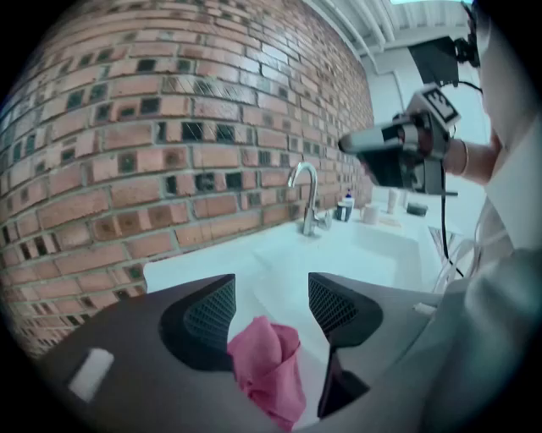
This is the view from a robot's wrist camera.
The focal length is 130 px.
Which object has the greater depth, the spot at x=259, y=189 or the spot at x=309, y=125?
the spot at x=309, y=125
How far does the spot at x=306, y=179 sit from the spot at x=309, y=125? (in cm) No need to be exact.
22 centimetres
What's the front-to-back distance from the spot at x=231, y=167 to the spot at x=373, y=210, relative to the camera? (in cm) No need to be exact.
23 centimetres
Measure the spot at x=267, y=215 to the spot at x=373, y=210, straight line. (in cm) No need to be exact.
53 centimetres
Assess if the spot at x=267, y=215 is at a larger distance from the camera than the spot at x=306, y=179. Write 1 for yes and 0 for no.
0
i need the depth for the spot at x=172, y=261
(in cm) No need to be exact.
25 centimetres
